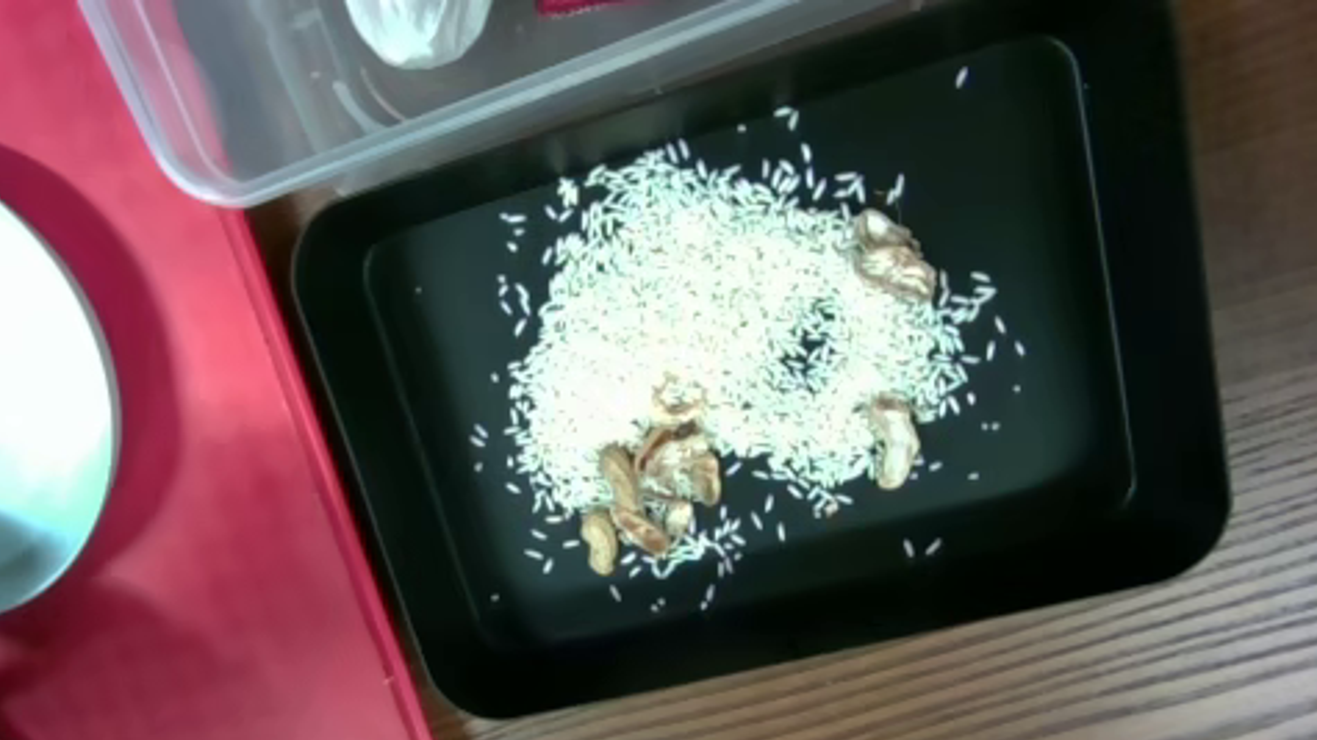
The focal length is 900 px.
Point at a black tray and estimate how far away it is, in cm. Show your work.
Pixel: (1038, 153)
Edge pixels: (339, 446), (1198, 260)
Span in the image = √((1198 − 339)² + (446 − 260)²) = 879 px
True span ≈ 27.7 cm
Distance from the camera = focal length × true span ÷ span in the image = 900 × 27.7 ÷ 879 = 28.4 cm
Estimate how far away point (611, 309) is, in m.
0.317
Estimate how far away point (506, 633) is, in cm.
35.6
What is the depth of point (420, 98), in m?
0.305
